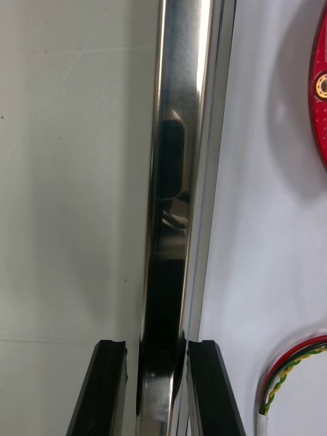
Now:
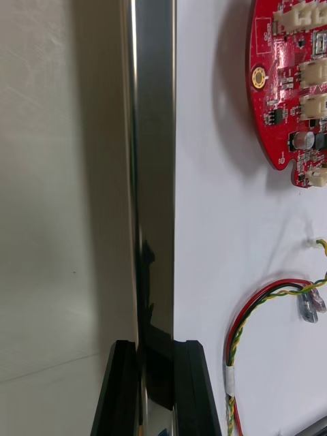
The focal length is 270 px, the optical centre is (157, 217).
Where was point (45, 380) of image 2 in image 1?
out of view
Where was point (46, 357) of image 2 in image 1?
out of view
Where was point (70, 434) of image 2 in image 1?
out of view
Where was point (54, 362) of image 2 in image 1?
out of view
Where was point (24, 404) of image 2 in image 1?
out of view
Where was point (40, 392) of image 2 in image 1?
out of view
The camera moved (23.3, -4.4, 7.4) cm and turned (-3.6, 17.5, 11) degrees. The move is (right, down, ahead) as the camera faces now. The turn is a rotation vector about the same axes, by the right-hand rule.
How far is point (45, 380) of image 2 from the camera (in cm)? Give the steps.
Match in image 1: out of view, so can't triangulate
Depth ≈ 11.6 cm
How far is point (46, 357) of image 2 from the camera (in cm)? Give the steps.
Match in image 1: out of view, so can't triangulate
Depth ≈ 11.3 cm
